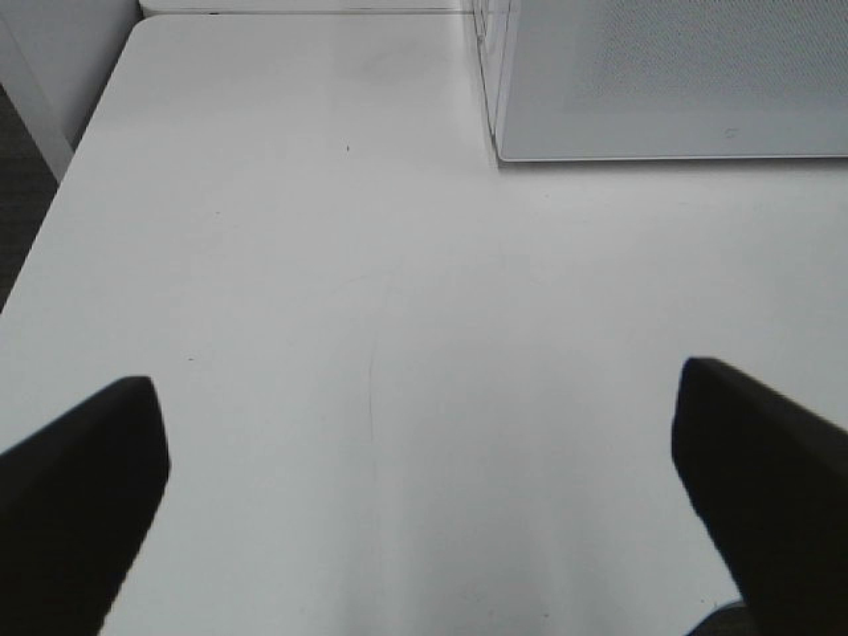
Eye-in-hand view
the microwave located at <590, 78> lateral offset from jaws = right by 125mm
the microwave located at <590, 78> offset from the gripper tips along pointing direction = 386mm
